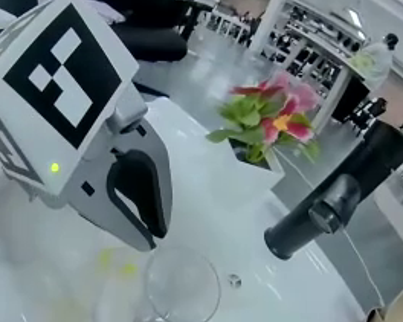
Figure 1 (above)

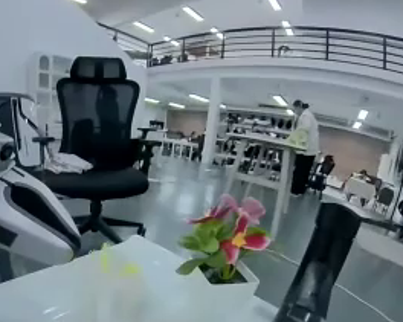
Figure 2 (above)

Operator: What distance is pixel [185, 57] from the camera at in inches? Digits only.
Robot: 230.6
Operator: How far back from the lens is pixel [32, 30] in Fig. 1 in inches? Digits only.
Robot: 2.9
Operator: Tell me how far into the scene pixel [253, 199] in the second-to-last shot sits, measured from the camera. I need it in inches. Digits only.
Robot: 11.9
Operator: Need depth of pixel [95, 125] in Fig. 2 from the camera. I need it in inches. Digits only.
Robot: 51.7
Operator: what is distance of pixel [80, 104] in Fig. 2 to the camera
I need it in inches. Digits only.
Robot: 50.7
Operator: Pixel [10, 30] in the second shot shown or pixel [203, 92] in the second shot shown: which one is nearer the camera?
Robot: pixel [10, 30] in the second shot shown
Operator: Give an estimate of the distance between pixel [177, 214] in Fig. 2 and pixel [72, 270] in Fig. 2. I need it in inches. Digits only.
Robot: 72.7
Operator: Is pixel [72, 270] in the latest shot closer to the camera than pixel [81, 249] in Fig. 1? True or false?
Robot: False.
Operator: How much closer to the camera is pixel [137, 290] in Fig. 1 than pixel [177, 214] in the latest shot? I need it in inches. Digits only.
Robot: 75.6
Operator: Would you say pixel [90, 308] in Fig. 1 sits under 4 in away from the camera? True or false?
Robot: False.
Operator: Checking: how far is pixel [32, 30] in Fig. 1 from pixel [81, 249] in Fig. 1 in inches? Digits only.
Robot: 6.7
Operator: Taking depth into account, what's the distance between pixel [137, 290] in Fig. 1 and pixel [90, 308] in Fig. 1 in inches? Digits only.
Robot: 1.9
